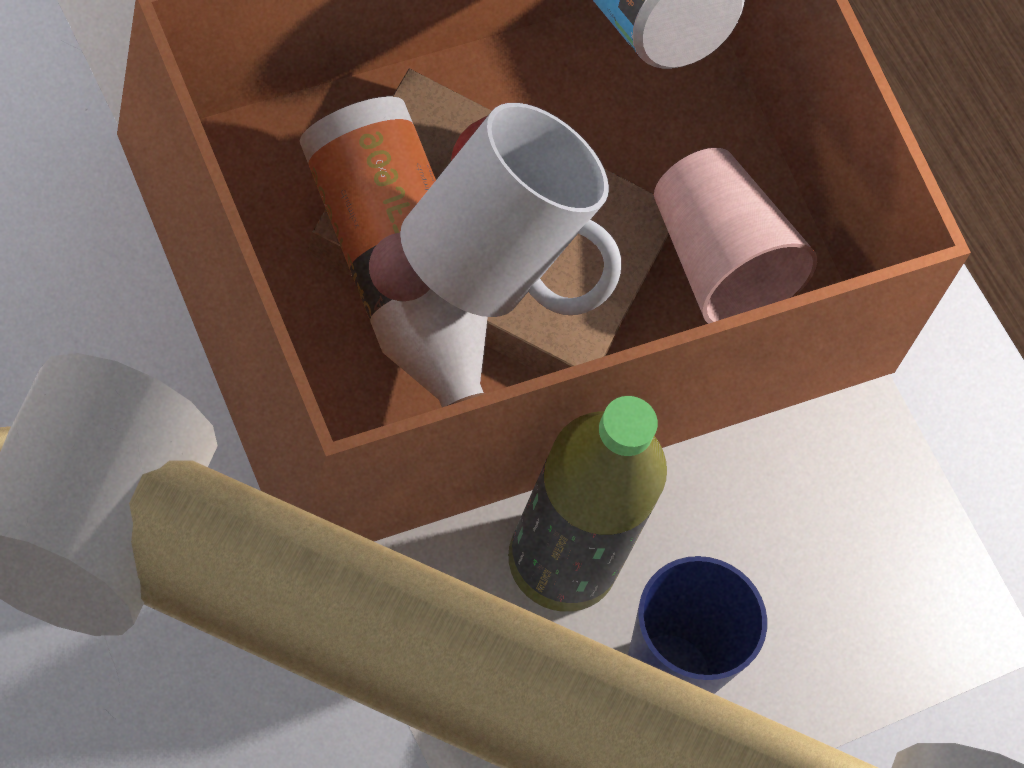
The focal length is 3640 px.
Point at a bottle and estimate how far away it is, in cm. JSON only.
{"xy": [589, 506], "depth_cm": 200.9}
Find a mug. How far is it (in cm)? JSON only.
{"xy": [511, 216], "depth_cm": 202.6}
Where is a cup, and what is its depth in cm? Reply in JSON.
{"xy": [699, 622], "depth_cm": 212.4}
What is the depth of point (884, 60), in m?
3.161
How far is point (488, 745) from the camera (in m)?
1.624
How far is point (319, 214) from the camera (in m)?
2.221
